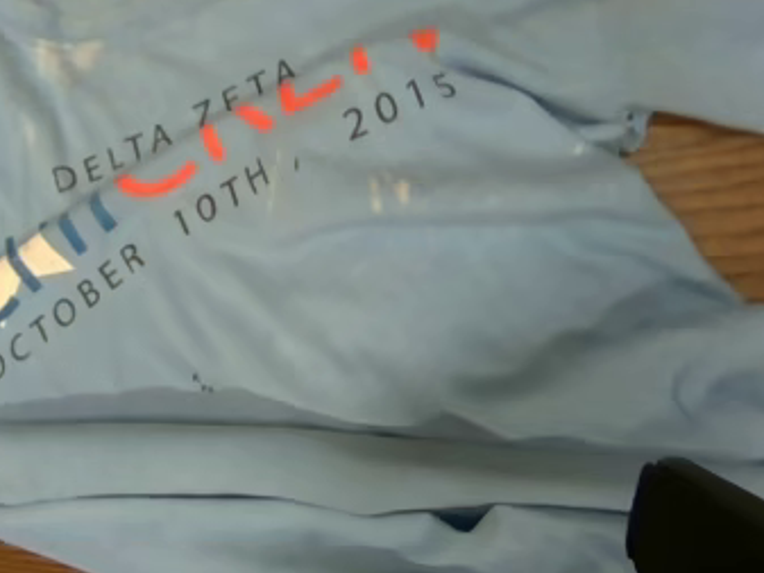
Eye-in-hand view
Forward distance along the gripper's axis, fingertips to the blue cloth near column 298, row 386?
A. 22.5 centimetres
B. 12.1 centimetres
Answer: A.
Sideways, where's the blue cloth compared to the fingertips (centimetres)?
Answer: right 0.3 centimetres
